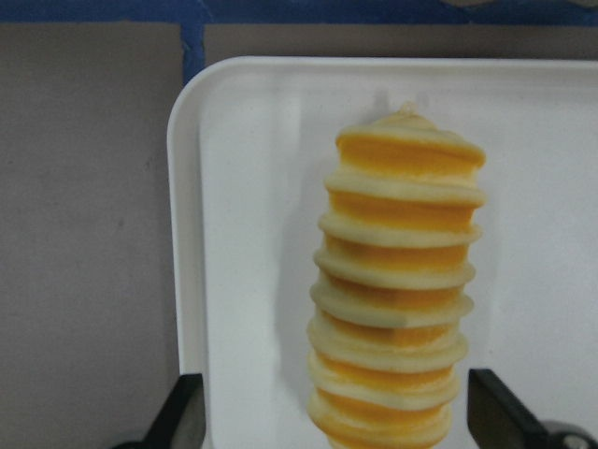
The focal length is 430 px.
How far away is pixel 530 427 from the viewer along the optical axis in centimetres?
11.0

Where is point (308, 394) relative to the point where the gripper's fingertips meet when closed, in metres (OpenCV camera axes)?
(-0.008, 0.028, 0.059)

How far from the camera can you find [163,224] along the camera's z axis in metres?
0.203

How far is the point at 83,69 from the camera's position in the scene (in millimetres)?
187

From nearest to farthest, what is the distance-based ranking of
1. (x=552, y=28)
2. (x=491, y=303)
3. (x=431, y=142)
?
(x=431, y=142)
(x=552, y=28)
(x=491, y=303)

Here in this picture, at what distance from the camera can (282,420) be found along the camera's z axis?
224mm

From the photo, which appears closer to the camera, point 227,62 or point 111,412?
point 227,62

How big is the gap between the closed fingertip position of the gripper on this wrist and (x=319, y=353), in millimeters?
25

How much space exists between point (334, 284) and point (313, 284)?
0.68 inches

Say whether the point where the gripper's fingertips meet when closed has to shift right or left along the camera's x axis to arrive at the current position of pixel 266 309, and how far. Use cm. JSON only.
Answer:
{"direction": "left", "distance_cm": 2.8}

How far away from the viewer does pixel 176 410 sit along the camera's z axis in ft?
0.396

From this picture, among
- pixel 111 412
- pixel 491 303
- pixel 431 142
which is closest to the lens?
pixel 431 142

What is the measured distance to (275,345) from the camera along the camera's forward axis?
21.4cm

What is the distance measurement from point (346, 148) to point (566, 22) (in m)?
0.108

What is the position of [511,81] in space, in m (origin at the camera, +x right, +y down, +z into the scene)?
(0.088, -0.060, 0.182)

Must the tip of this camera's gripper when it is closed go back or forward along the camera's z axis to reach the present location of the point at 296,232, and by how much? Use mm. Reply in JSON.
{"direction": "forward", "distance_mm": 40}

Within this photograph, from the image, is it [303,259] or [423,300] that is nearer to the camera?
[423,300]

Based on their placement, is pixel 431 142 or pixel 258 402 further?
pixel 258 402

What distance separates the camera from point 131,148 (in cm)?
19.5

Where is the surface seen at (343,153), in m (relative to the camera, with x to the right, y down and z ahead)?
(0.017, -0.028, 0.170)

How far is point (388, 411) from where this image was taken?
176mm

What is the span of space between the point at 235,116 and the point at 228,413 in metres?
0.148

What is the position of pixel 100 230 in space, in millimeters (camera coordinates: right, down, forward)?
(-94, 3, 204)

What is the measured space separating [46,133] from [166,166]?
5.5cm

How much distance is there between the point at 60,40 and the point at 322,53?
112mm

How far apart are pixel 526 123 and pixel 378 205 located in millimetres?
82

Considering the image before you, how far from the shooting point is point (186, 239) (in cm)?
19.8
